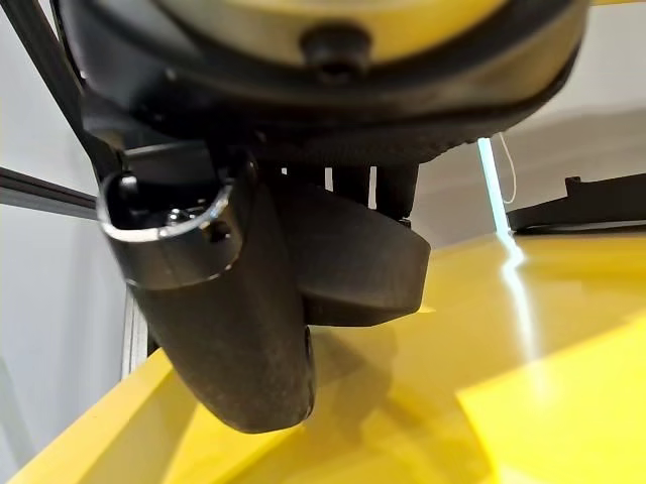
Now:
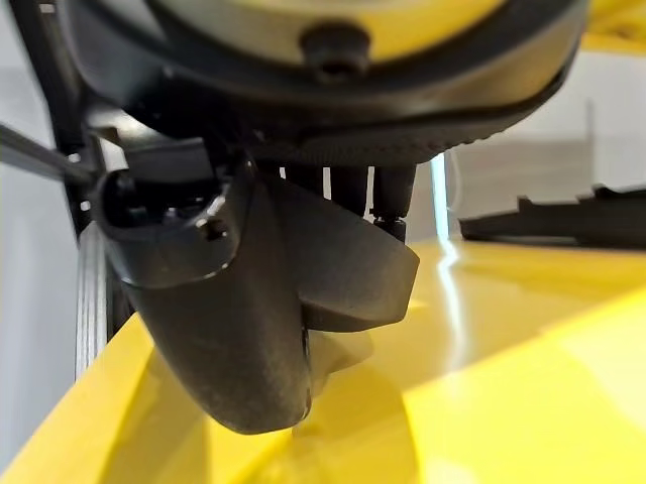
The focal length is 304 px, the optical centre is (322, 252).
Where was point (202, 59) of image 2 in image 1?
on the gripper
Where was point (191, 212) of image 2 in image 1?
on the gripper
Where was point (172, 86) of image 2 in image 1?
on the gripper
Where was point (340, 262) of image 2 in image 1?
moved
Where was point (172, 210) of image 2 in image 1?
on the gripper
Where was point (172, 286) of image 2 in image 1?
on the gripper
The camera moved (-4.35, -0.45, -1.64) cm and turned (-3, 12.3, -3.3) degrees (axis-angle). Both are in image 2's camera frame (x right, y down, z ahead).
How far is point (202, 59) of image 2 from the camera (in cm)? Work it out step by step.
Same point in image 1: it moves with the camera, so can't triangulate
Depth by eye ≈ 4.1 cm
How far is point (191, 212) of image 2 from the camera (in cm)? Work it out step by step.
Same point in image 1: it moves with the camera, so can't triangulate
Depth by eye ≈ 5.5 cm
